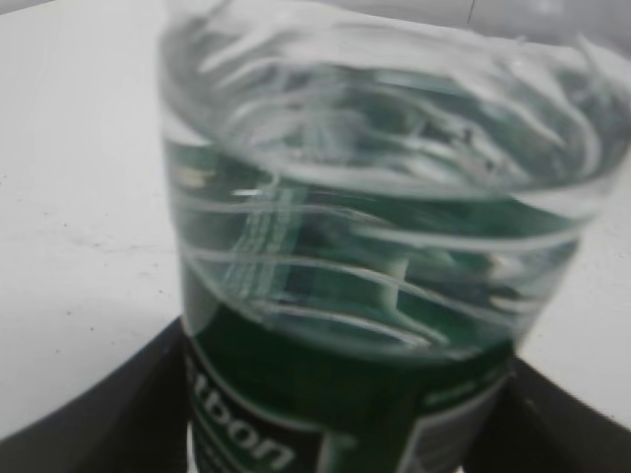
Input: In terms of distance to the camera, which is greater: point (145, 453) or the bottle at pixel (374, 245)? Reply in plain English.
Output: I'd go with the bottle at pixel (374, 245).
Input: What is the true 3D distance from the bottle at pixel (374, 245) to point (119, 156)? Roughly is fine. Reply in plain English.
Output: 140 mm
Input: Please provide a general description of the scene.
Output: A transparent plastic bottle with a green label and partial white lettering fills much of the view, appearing blurred at close range. Behind it is a pale surface with small dark specks and marks. Dark parts, apparently belonging to the gripper, are visible at the lower left and lower right.
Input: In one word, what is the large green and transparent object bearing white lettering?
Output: Bottle
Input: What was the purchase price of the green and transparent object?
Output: The photo cannot show this.
